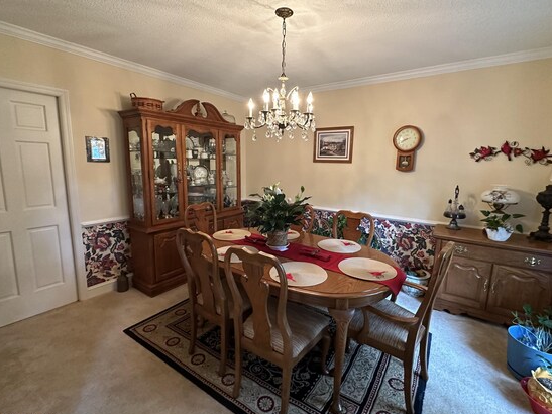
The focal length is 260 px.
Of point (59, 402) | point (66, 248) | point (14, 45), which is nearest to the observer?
point (59, 402)

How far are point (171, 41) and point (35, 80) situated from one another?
3.96 ft

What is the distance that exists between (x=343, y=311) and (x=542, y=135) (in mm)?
2630

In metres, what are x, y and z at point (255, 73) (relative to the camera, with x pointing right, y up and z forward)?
(-0.24, 1.59, 3.07)

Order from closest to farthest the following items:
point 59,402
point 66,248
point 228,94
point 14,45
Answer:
point 59,402, point 14,45, point 66,248, point 228,94

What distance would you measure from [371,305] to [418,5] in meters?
1.97

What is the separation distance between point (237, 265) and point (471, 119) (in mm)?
2784

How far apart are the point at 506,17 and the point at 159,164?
10.7 feet

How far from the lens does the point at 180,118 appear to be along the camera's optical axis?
2960 mm

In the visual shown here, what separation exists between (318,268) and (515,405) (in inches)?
57.9

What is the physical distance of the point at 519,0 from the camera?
1.60 metres

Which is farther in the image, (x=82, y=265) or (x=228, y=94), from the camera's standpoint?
(x=228, y=94)

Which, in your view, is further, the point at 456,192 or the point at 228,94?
the point at 228,94

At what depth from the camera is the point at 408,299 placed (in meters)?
2.84

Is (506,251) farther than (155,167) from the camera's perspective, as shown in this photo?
No

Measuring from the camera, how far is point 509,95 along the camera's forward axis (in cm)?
247

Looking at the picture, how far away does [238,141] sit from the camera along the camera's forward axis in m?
3.82

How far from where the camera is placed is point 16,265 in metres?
2.39

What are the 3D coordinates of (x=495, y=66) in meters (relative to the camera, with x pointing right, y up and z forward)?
(2.15, 1.37, 2.48)

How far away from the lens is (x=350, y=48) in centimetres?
237

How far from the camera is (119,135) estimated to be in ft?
9.42

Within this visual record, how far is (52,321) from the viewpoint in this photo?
2.43 m

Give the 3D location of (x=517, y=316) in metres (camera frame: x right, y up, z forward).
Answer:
(2.04, -0.92, 2.18)
